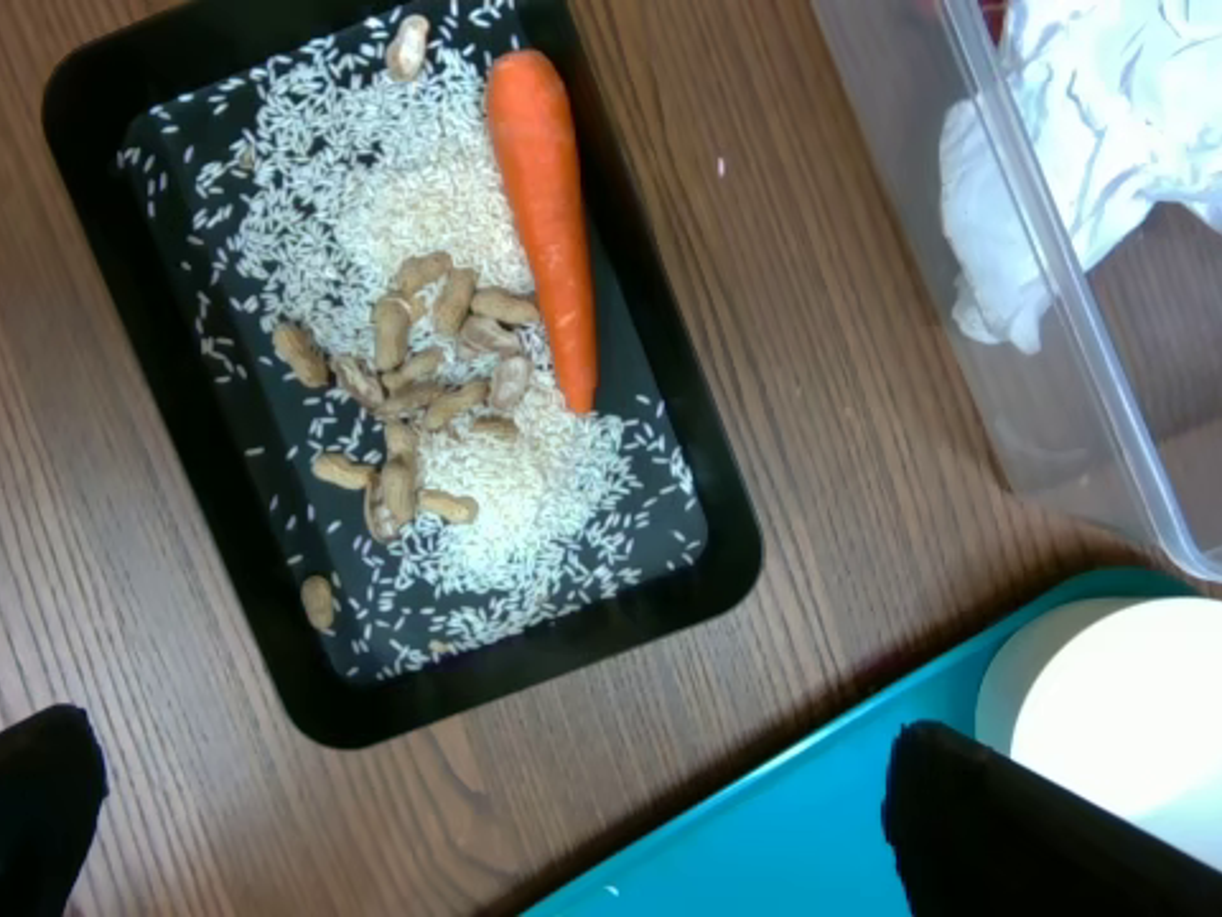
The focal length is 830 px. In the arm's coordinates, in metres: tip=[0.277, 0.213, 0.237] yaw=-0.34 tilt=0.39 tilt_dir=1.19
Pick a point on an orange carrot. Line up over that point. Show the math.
Orange carrot: at (530, 115)
Where the gripper would land: (483, 505)
Error right in the picture: about 0.015 m
Error up in the picture: about 0.143 m
Picture right, in the arm's axes = (cos(yaw), sin(yaw)) = (cos(-0.34), sin(-0.34)) = (0.943, -0.333)
Picture up, in the arm's axes = (-sin(yaw), cos(yaw)) = (0.333, 0.943)
Move = error right * picture right + error up * picture up = 0.015 * (0.943, -0.333) + 0.143 * (0.333, 0.943) = (0.062, 0.130) m
New position = tip + move = (0.277, 0.213) + (0.062, 0.130) = (0.339, 0.343) m
Distance to move = sqrt(0.062^2 + 0.130^2) = 0.144 m
Lined up already (within 0.02 m)? 0.144 >= 0.02, so no
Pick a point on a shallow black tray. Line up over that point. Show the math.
Shallow black tray: at (192, 47)
Where the gripper would land: (483, 505)
Error right in the picture: about -0.109 m
Error up in the picture: about 0.171 m
Picture right, in the arm's axes = (cos(yaw), sin(yaw)) = (cos(-0.34), sin(-0.34)) = (0.943, -0.333)
Picture up, in the arm's axes = (-sin(yaw), cos(yaw)) = (0.333, 0.943)
Move = error right * picture right + error up * picture up = -0.109 * (0.943, -0.333) + 0.171 * (0.333, 0.943) = (-0.046, 0.198) m
New position = tip + move = (0.277, 0.213) + (-0.046, 0.198) = (0.231, 0.411) m
Distance to move = sqrt((-0.046)^2 + 0.198^2) = 0.203 m
Lined up already (within 0.02 m)? 0.203 >= 0.02, so no
